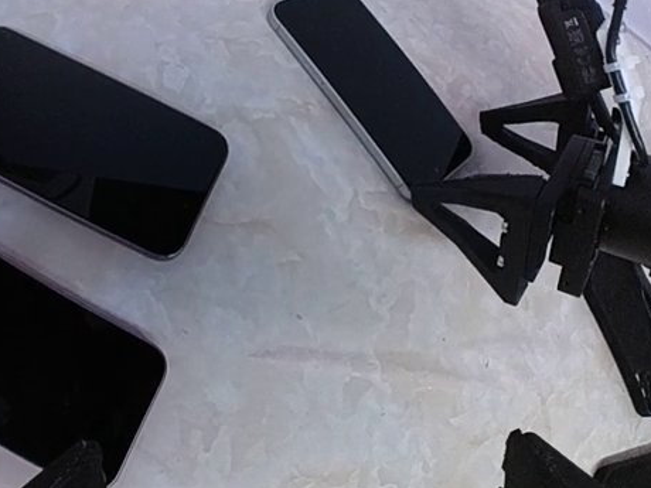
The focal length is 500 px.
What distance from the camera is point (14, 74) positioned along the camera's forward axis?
20.0 centimetres

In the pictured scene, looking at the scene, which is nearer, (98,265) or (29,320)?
(29,320)

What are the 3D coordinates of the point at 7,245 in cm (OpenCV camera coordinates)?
(-14.0, 0.2, 19.0)

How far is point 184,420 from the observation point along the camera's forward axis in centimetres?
20.8

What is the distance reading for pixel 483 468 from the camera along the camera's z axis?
272 mm

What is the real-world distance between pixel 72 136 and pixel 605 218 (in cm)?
25.2

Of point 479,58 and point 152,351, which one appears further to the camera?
point 479,58

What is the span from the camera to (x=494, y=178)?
0.754 ft

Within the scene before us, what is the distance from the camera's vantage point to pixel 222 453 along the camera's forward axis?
212mm

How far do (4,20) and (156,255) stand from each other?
0.154 meters

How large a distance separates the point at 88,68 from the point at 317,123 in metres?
0.128

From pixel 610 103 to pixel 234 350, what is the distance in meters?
0.216

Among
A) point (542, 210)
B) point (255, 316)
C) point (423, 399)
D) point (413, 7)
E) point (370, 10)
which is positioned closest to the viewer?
point (542, 210)

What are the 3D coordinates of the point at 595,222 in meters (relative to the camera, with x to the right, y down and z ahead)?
(0.121, -0.008, 0.203)

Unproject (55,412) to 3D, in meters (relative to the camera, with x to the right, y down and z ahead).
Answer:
(-0.110, 0.071, 0.178)

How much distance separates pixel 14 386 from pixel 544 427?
309 mm

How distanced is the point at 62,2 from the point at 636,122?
0.293 m

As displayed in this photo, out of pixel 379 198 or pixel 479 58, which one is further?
pixel 479 58

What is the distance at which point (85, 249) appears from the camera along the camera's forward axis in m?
0.206

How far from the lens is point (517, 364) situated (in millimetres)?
300

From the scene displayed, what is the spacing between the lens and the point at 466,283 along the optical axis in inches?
11.65

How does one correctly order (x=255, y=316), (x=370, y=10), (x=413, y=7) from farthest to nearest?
1. (x=413, y=7)
2. (x=370, y=10)
3. (x=255, y=316)

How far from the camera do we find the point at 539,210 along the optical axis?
0.663 ft
